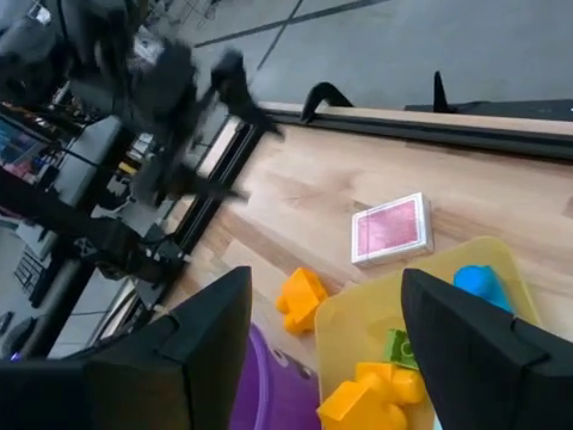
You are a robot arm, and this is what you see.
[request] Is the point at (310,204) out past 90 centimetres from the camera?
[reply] no
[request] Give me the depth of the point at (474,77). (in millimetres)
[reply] 1592 millimetres
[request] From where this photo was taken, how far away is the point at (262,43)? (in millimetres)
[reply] 3346 millimetres
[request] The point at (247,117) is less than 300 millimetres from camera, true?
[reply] no
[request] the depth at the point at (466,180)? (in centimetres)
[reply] 41.3 centimetres
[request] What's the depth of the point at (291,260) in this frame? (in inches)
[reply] 21.5 inches
